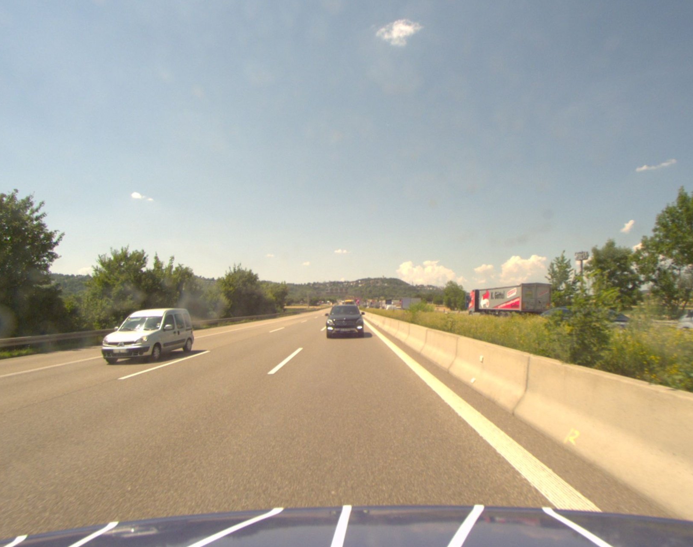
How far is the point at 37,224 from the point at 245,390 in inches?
764

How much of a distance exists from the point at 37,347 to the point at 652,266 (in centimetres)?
4153

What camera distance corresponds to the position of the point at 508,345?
22.5ft

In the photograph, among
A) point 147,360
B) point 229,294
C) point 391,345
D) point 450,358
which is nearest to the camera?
point 450,358

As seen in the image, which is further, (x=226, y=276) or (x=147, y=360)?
(x=226, y=276)

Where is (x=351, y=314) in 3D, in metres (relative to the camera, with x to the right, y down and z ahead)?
(0.28, 2.48, 22.95)

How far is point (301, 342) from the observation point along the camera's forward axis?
18.8m

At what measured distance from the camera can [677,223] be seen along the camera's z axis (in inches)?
1117

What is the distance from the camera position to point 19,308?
18869mm

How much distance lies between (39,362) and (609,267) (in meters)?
42.6

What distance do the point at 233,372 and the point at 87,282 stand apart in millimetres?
24852

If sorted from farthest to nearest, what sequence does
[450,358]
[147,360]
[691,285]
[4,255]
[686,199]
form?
[691,285]
[686,199]
[4,255]
[147,360]
[450,358]

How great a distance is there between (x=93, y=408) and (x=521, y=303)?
3279 cm

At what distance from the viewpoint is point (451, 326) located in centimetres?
1190

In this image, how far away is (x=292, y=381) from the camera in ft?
29.0

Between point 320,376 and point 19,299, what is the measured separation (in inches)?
713

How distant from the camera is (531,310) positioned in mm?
31993

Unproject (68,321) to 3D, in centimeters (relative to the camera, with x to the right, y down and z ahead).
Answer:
(-1617, 288, 2247)

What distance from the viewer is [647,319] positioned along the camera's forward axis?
482 centimetres

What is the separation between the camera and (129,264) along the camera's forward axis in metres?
30.4

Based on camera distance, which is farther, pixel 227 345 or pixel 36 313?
pixel 36 313

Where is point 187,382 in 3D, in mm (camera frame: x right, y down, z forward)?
(-3848, 2659, 9193)

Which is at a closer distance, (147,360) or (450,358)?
(450,358)
